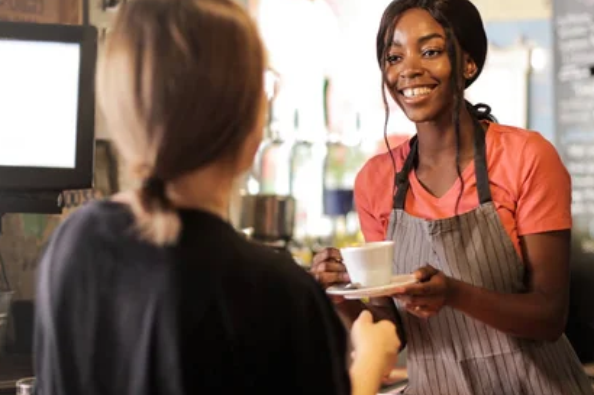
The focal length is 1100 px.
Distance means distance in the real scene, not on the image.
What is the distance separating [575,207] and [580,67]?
0.92 m

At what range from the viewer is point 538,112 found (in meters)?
9.70

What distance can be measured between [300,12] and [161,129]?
559 centimetres

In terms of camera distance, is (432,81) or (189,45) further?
(432,81)

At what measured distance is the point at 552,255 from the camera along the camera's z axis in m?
2.10

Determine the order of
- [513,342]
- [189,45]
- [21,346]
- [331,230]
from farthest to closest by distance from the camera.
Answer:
[331,230]
[21,346]
[513,342]
[189,45]

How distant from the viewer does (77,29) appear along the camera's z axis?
2469 mm

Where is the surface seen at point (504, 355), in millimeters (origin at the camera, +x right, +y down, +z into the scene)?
(400, 303, 2132)

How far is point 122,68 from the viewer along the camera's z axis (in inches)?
43.0

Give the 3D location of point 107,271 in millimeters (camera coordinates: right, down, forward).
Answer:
(-189, 74, 1098)

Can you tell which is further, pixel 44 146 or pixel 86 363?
pixel 44 146

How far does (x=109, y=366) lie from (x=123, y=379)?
0.07ft

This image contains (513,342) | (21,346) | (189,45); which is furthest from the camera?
(21,346)

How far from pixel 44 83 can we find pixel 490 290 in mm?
1095

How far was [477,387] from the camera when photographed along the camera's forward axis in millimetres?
2152

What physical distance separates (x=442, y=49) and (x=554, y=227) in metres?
0.42

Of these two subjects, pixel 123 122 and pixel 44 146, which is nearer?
pixel 123 122

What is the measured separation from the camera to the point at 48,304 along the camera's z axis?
116cm

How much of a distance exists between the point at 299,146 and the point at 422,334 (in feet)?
15.0

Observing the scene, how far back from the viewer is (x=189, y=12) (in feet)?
3.56

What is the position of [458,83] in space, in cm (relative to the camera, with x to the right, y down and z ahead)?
(33, -23, 223)

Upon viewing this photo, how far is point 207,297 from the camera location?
1.06 meters

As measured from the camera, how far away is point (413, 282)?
1.88m
